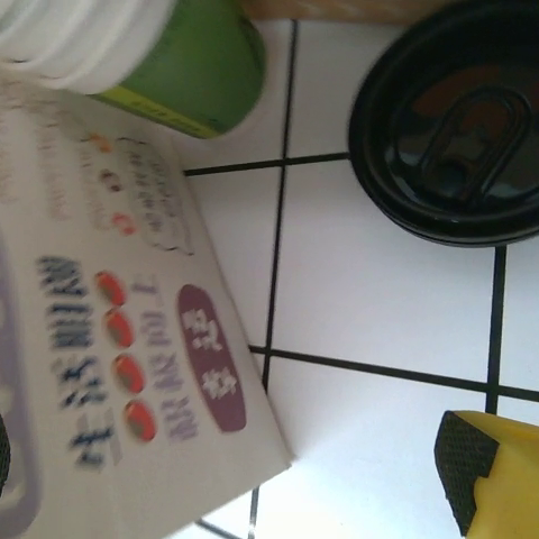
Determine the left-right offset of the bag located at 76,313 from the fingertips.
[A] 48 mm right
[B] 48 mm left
[B]
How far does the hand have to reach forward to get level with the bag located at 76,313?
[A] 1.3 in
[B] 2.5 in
[B]
